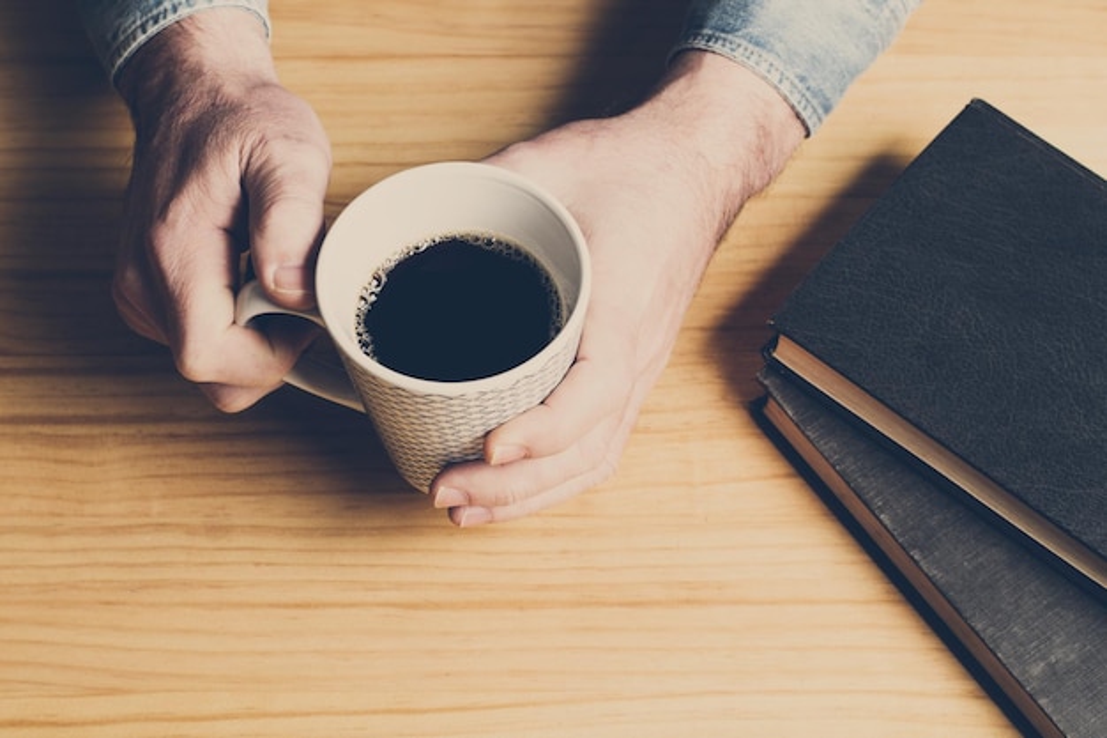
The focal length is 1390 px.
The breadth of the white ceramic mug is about 8.7 centimetres.
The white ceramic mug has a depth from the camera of 46.3 centimetres.
